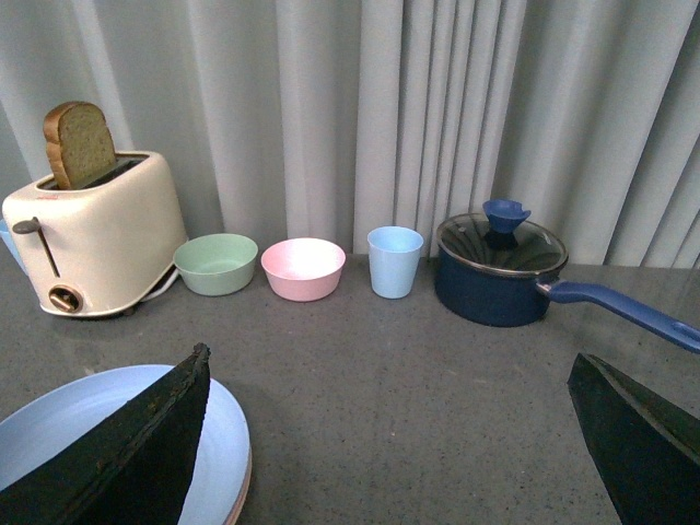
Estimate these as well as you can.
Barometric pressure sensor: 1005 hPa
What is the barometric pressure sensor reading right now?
1005 hPa

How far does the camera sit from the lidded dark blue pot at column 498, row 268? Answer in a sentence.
The lidded dark blue pot at column 498, row 268 is at a depth of 510 mm.

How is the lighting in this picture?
The scene is evenly lit with soft light, and the objects are easy to see.

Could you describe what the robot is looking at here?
A dark grey speckled surface holds a cream toaster with a slice of bread, a green bowl, a pink bowl, a light blue cup, a dark blue lidded pan and a light blue plate. Pale grey curtains hang behind everything, and the gripper's two dark fingers show at the sides of the view.

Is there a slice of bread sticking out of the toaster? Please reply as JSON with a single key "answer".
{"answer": "yes"}

